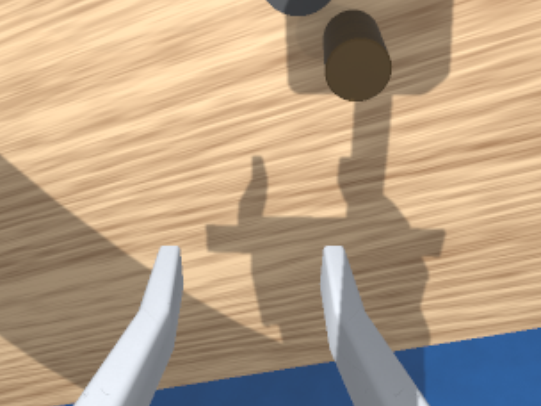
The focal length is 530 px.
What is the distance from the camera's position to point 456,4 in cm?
37.4

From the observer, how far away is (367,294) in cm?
52.7

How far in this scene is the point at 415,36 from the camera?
38.7 cm

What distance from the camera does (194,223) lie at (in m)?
0.493

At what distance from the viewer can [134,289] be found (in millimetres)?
545

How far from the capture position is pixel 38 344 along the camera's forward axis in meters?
0.603
